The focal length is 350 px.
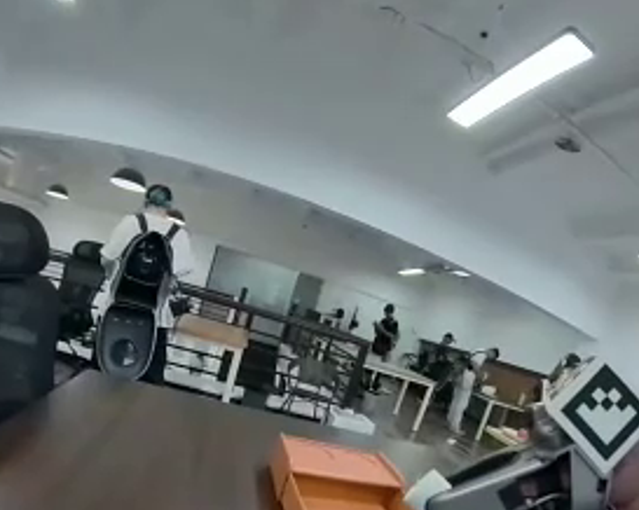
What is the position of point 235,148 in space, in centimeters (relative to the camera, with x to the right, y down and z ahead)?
(-81.6, -107.4, 363.6)

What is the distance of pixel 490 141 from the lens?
3822 millimetres

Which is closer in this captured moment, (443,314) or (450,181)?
(450,181)

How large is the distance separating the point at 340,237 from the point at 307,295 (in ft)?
3.099

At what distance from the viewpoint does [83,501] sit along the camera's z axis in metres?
0.351

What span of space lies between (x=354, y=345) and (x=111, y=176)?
4037mm

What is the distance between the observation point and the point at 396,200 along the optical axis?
4.020m

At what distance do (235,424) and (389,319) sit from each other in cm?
435.0

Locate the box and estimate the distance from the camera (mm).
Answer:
[342,494], 564 mm

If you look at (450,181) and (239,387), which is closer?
(239,387)

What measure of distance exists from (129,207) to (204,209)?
1.130 m

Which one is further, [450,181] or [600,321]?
[600,321]

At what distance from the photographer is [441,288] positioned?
5.378m

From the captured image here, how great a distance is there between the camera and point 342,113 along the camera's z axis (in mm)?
3799

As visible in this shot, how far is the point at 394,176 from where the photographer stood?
13.100 ft

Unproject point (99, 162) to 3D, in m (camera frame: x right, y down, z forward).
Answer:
(-3.027, -1.468, 4.792)

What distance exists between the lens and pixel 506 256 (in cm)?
438.7

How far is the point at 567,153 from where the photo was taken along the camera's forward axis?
3.296 meters
